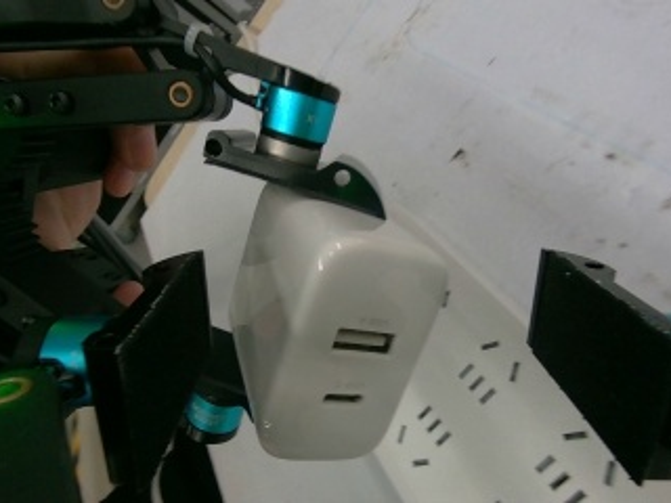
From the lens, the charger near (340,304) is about 0.066 metres away.
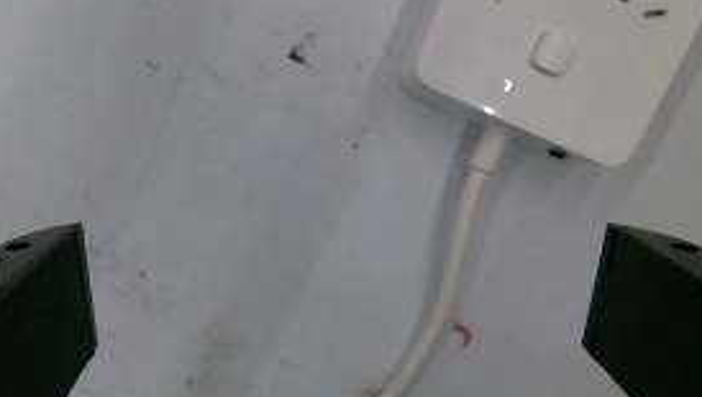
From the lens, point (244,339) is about 0.235 metres away.
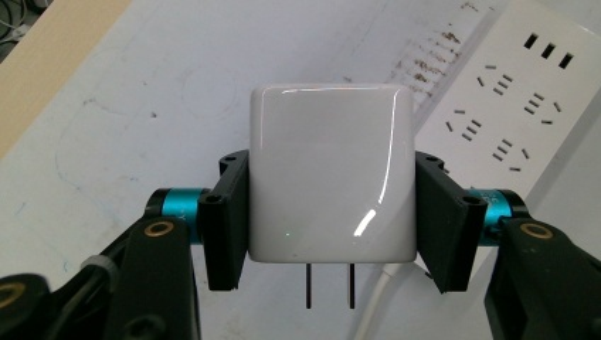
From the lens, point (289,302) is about 0.243 metres away.
